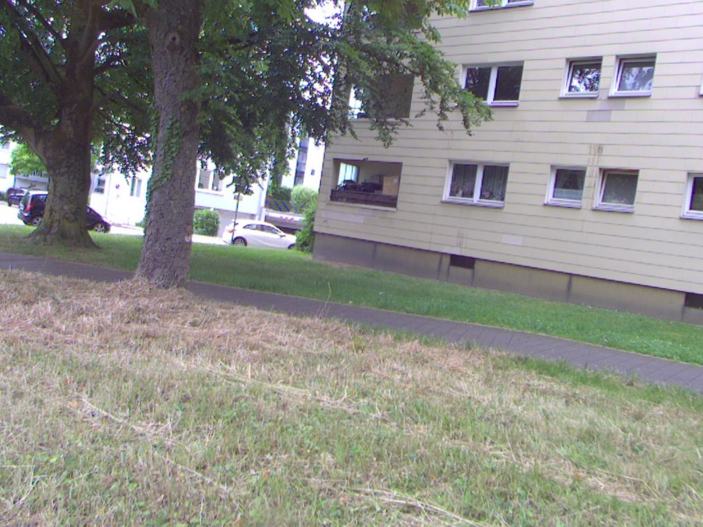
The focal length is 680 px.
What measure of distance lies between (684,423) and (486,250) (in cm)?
1319

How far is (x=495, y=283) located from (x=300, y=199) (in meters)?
34.8

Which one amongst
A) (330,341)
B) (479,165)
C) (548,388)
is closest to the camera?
(548,388)

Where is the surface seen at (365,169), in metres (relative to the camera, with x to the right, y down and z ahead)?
(0.48, -3.16, 23.57)

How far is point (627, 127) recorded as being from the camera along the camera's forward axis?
16281mm

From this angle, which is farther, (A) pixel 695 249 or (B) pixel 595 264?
(B) pixel 595 264

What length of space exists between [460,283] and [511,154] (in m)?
3.62

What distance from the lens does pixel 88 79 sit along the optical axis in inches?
610

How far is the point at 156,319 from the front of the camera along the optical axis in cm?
668

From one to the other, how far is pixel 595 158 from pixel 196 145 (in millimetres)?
11826

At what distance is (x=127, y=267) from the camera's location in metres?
13.0

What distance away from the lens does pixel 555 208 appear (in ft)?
56.9

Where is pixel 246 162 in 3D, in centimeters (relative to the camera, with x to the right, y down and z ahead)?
(-318, -294, 2045)

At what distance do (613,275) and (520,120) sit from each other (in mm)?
4622

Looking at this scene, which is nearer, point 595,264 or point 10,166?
point 595,264

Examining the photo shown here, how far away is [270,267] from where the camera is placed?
17.8 m

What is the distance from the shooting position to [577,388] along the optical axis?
21.9 ft

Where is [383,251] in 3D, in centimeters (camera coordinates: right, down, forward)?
(97, -36, 2078)

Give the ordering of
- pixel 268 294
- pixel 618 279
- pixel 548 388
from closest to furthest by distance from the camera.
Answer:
pixel 548 388
pixel 268 294
pixel 618 279

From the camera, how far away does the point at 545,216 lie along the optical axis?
57.4 ft

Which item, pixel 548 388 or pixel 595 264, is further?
pixel 595 264

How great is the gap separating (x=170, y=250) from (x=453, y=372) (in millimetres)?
3628

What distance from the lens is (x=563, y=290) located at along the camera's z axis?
17.1 meters
